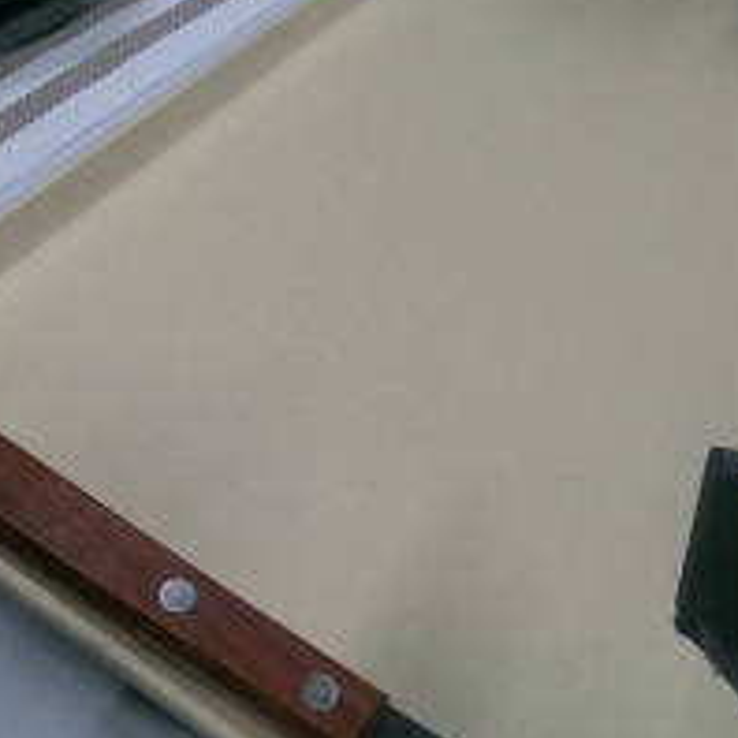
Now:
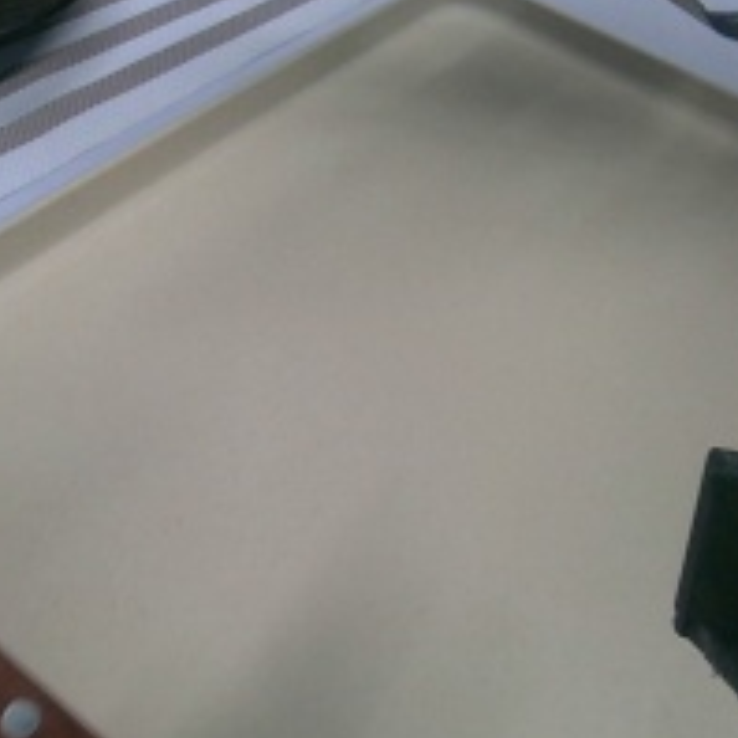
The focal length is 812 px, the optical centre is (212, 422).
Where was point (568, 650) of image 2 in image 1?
hidden
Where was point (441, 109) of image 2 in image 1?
[511, 3]
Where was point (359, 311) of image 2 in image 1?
[454, 201]
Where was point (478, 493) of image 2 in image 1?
[604, 364]
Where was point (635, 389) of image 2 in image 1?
out of view
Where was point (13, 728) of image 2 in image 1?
[171, 602]
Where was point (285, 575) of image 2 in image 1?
[416, 454]
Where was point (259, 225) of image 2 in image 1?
[340, 130]
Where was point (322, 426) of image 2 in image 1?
[433, 313]
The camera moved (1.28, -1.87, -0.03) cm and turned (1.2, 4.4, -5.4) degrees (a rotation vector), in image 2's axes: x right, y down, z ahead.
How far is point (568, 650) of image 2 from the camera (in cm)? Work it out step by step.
In image 1: hidden, so can't triangulate
Depth ~ 17.1 cm
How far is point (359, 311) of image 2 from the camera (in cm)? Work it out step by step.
In image 1: (454, 201)
Lens distortion: small
With the camera's turn undone = (454, 201) rotated by (-1.2, -4.4, 5.4) degrees = (405, 244)
Parallax in y = 244 - 311 = -67 px
Pixels from centre = 244 - 422 = -178 px
Depth = (focal length * move down - pixels from centre * move ahead) / parallax = (812 * (-1.87) - (-178) * (-0.03)) / (-67) = (-1518.44 - 5.34) / (-67) = -1523.78 / (-67) = 22.7 cm
